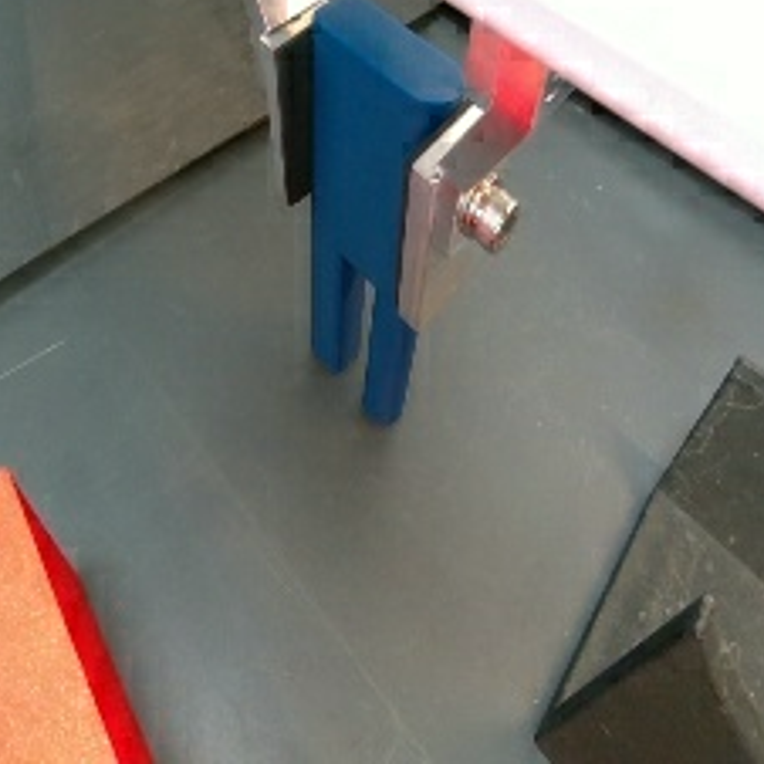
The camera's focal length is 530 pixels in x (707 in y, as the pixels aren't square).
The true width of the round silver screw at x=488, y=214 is 11 millimeters.
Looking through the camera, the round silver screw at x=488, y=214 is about 109 millimeters away.
